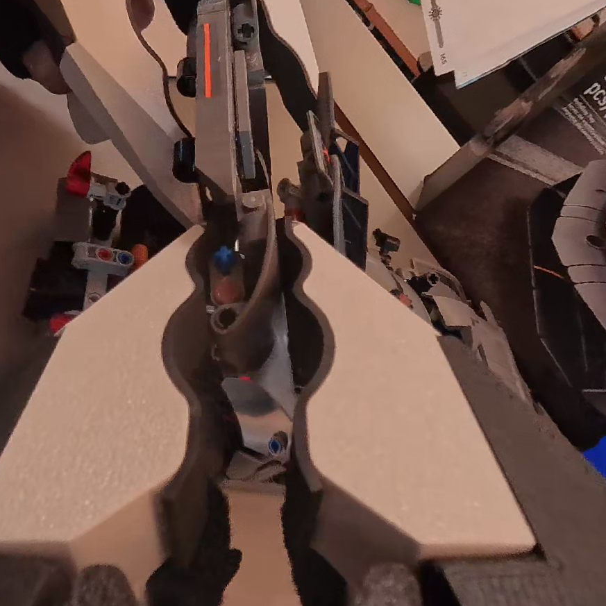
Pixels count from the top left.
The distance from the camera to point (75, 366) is 8.4 cm.
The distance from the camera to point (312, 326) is 10.3 cm.
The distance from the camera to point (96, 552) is 6.3 cm.
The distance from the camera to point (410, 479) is 7.3 cm.
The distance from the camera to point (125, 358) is 8.7 cm.
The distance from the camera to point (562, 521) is 7.1 cm.
